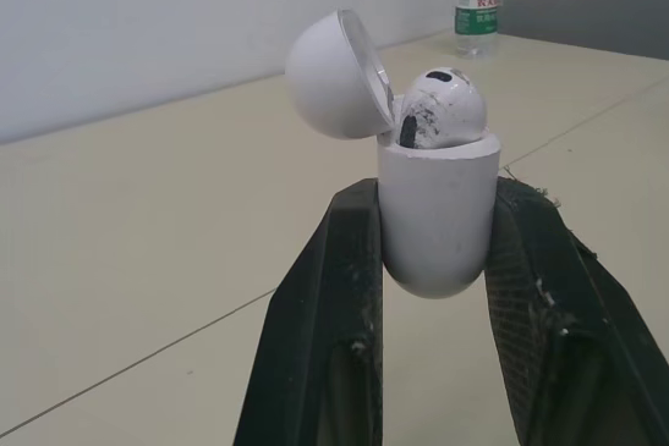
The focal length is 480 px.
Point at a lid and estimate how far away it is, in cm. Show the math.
Position in the image: (333, 75)
Edges: (312, 24), (360, 138)
Size in pixels = √((360 − 312)² + (138 − 24)²) = 124 px
Physical size ≈ 2.0 cm
Depth = focal length × physical size ÷ size in pixels = 480 × 2.0 ÷ 124 = 7.7 cm
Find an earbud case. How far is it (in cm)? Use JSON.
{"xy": [438, 215], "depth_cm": 7.6}
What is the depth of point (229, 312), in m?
0.271
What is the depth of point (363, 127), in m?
0.076
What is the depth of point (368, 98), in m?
0.073
